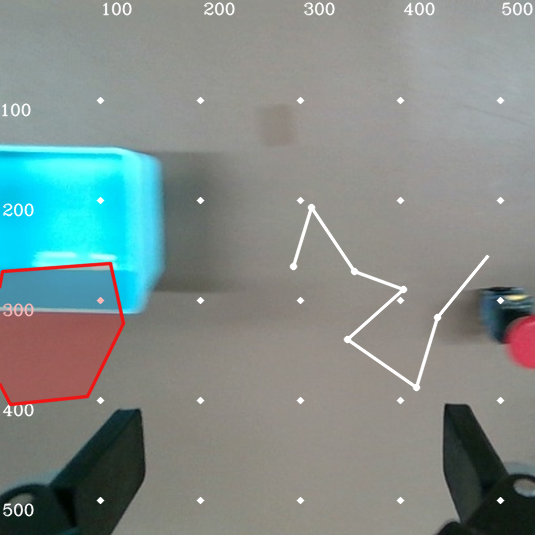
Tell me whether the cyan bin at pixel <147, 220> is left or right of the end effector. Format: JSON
{"answer": "left"}
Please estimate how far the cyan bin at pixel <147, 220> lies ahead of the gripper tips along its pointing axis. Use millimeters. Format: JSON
{"answer_mm": 199}
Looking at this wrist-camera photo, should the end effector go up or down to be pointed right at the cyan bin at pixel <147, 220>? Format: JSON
{"answer": "up"}
